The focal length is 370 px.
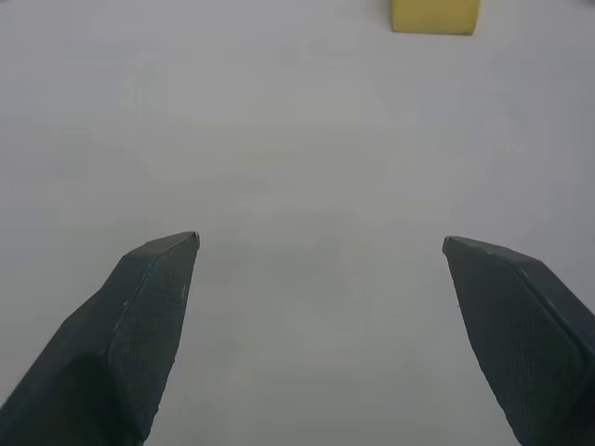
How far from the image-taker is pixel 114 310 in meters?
0.060

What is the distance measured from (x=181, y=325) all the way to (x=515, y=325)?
0.232 feet

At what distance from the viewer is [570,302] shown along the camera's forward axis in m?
0.063

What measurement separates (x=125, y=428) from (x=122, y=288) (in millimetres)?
23

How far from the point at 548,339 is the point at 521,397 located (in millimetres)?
14

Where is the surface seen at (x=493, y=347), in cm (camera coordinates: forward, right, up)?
(7.6, 4.1, -2.6)

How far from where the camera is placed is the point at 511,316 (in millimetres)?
70

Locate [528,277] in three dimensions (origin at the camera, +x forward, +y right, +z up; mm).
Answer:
(68, 43, -10)

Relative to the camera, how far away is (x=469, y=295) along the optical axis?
0.282 ft

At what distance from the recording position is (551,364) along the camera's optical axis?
0.199 ft

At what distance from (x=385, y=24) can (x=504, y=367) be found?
231 mm

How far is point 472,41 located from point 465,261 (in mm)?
198

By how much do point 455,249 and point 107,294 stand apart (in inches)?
3.12

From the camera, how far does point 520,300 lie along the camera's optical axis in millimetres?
68

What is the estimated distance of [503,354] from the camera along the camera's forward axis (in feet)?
0.237

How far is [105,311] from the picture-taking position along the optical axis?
6.0 cm

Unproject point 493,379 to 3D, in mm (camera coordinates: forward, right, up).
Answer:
(75, 41, -32)

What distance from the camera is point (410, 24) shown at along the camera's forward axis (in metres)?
0.222
